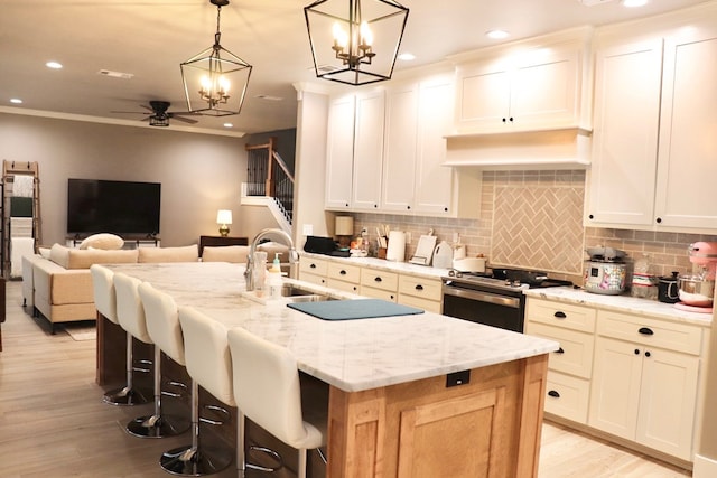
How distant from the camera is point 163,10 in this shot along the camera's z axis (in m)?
4.13

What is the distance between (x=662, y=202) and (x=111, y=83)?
6122 millimetres

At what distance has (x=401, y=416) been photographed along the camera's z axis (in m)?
2.05

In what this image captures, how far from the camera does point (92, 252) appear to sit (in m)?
6.13

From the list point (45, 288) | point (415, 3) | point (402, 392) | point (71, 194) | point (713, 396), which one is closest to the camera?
point (402, 392)

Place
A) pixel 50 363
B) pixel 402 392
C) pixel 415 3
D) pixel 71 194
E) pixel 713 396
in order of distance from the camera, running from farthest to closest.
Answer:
1. pixel 71 194
2. pixel 50 363
3. pixel 415 3
4. pixel 713 396
5. pixel 402 392

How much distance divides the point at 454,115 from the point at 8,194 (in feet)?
26.9

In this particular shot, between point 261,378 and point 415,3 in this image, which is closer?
point 261,378

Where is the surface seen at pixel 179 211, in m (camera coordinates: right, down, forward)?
(-3.46, -0.54, 11.32)

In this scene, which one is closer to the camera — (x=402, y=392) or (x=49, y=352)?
(x=402, y=392)

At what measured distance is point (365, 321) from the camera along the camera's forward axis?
9.02 ft

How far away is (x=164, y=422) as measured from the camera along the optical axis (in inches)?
145

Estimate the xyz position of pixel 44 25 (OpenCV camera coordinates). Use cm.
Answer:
(-250, -170, 465)

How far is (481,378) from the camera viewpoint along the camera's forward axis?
2.32 meters

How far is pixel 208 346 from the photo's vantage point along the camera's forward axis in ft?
8.00

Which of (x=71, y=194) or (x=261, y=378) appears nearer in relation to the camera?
(x=261, y=378)

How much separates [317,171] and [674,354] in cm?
416

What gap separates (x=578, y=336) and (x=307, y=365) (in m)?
2.48

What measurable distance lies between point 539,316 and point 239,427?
229 centimetres

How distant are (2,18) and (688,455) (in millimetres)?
5612

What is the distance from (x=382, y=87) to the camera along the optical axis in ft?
19.3

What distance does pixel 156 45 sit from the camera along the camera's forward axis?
5.08 metres

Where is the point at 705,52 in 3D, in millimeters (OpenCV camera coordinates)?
(2087, -1126, 3514)
